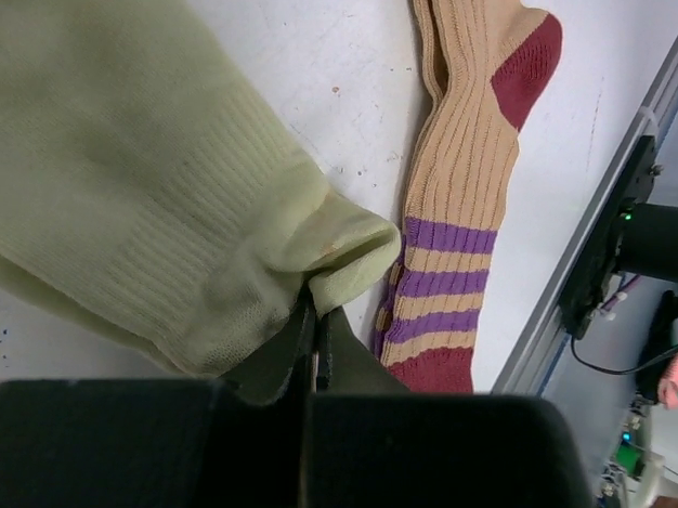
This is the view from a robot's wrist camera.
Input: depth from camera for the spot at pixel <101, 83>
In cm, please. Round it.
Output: 9 cm
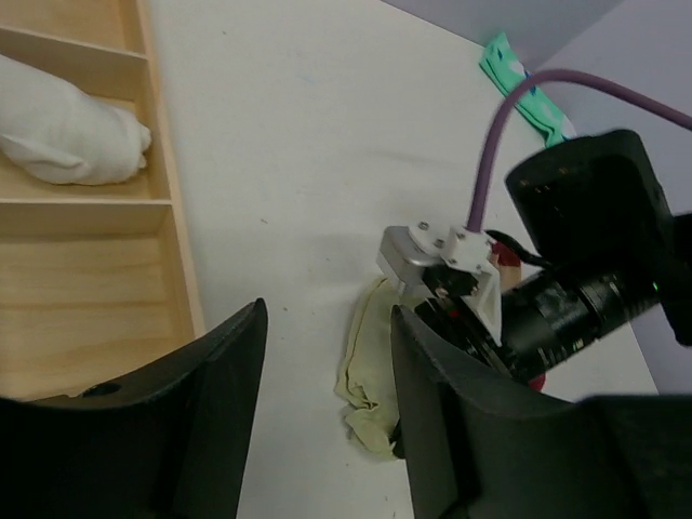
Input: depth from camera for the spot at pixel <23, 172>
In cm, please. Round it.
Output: 26 cm
